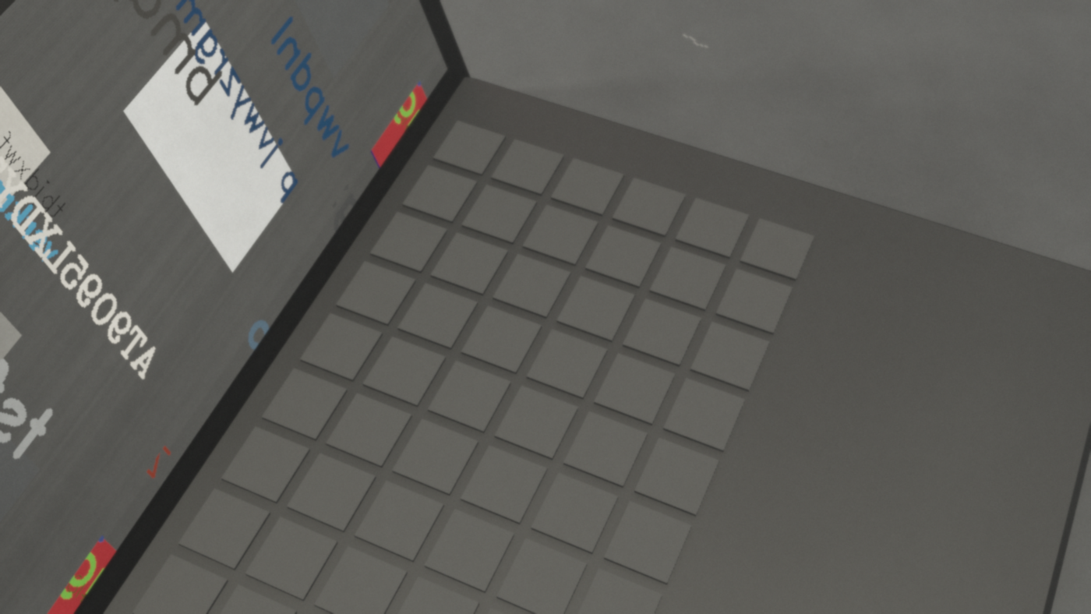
camera depth of the surface at x=523, y=323 ... 338 millimetres
lens-to-surface at x=86, y=573 distance ... 290 millimetres
the surface at x=754, y=89 farther than the surface at x=150, y=329 by ... 108 millimetres
depth order the surface at x=593, y=165 vs the surface at x=171, y=335 - farther ... the surface at x=593, y=165
the surface at x=986, y=559 camera distance ... 297 millimetres
estimated 3D distance, the surface at x=523, y=323 to the surface at x=986, y=559 ... 129 millimetres
true distance the surface at x=86, y=573 to the surface at x=150, y=329 ... 57 millimetres
